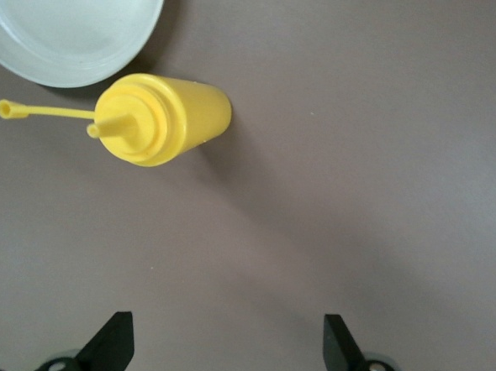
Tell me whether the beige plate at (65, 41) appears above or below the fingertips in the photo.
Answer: above
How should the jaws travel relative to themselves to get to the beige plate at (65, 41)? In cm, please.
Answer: left: 15.5cm / up: 18.9cm / forward: 14.9cm
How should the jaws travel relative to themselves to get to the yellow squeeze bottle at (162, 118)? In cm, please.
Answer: left: 3.2cm / up: 10.0cm / forward: 0.5cm
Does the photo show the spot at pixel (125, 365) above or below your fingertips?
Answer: below
